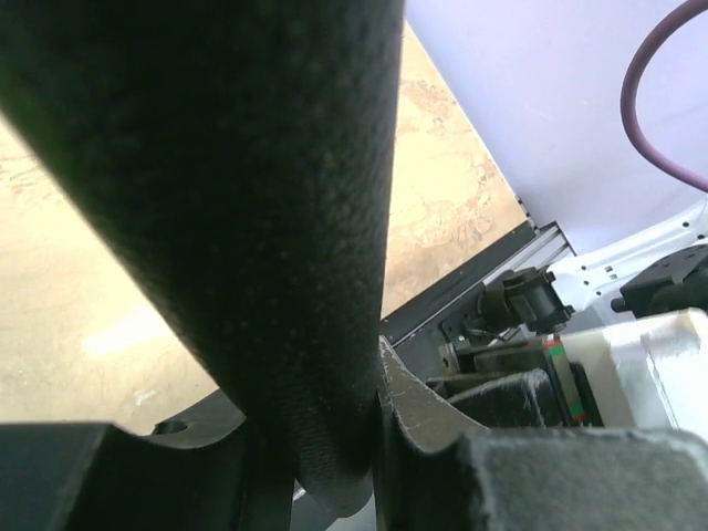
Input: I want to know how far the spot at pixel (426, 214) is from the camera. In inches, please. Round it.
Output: 27 inches
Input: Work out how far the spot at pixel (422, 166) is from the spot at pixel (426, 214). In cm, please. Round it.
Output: 9 centimeters
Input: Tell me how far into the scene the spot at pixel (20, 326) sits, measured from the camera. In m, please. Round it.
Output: 0.39 meters
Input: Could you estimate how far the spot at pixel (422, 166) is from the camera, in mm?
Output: 721 millimeters
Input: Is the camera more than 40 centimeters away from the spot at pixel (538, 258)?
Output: Yes
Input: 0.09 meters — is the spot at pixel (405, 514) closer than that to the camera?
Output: Yes
